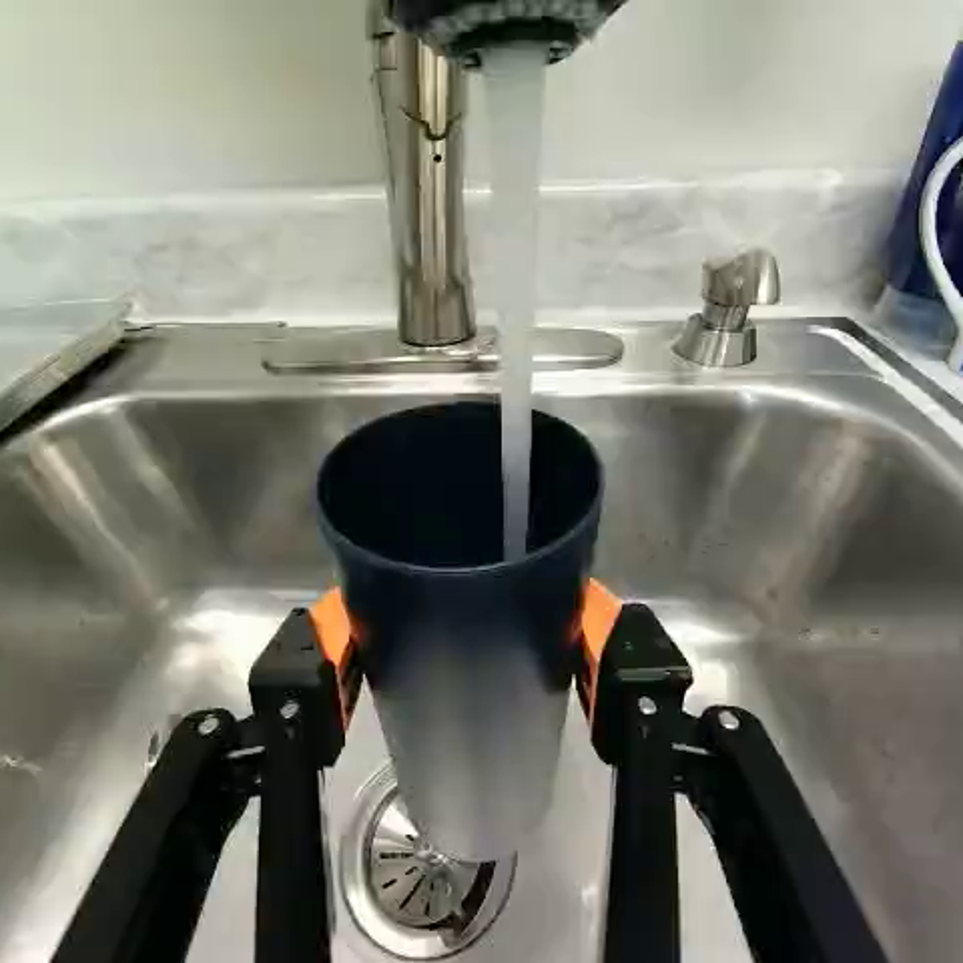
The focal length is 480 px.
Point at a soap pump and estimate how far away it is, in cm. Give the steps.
Location: (727, 303)
Edge pixels: (709, 365), (753, 249)
Size in the image = sqrt((753 - 709)^2 + (365 - 249)^2) = 124 px
Physical size: about 7.3 cm
Depth = focal length * physical size / size in the image = 480 * 7.3 / 124 = 28.3 cm
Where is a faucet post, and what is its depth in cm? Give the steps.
Location: (426, 221)
Edge pixels: (388, 176), (462, 168)
Size in the image = sqrt((462 - 388)^2 + (176 - 168)^2) = 74 px
Physical size: about 4.1 cm
Depth = focal length * physical size / size in the image = 480 * 4.1 / 74 = 26.6 cm
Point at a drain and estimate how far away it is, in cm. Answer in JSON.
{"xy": [422, 883], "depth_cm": 30.0}
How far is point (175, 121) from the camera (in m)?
0.358
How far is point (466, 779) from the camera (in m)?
0.132
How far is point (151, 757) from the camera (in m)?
0.342
